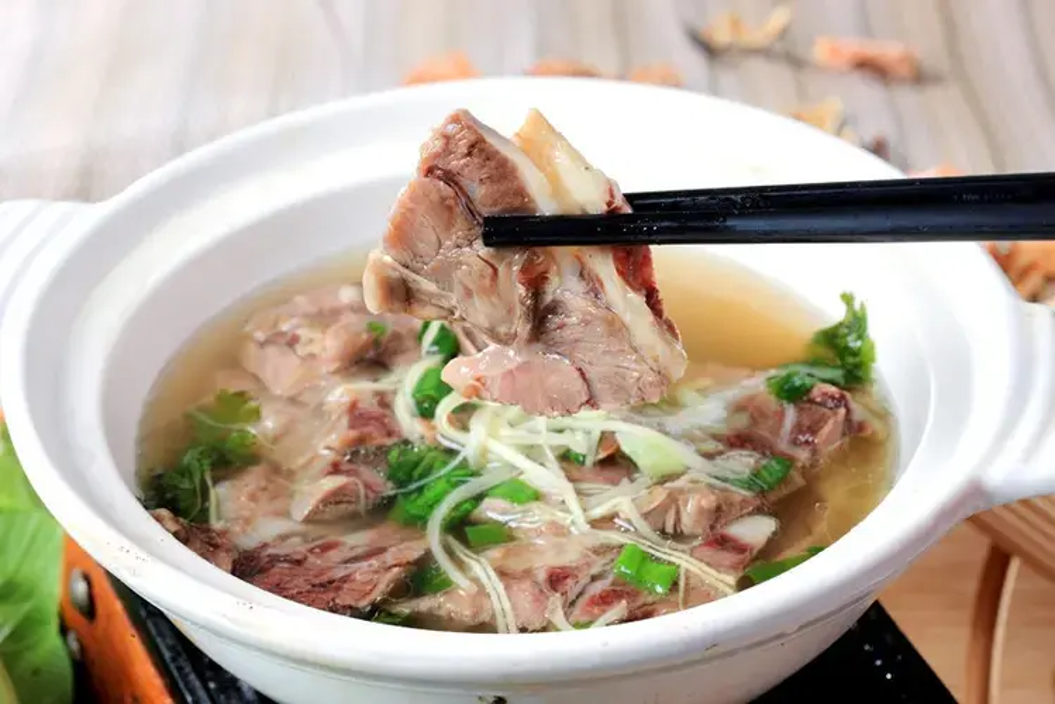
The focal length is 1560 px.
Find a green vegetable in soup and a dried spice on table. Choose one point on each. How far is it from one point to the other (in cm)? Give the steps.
Green vegetable in soup: pixel (207, 455), depth ≈ 38.1 cm
Dried spice on table: pixel (868, 57), depth ≈ 62.0 cm
Gap across the image ≈ 25.7 cm
Depth gap = 62.0 − 38.1 = 23.9 cm
Distance = √(gap across the image² + depth gap²) = √(25.7² + 23.9²) = 35.1 cm
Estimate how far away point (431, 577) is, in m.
0.35
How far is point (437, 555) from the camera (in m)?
0.35
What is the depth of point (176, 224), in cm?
39.8
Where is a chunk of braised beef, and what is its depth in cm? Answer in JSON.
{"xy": [524, 290], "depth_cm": 32.6}
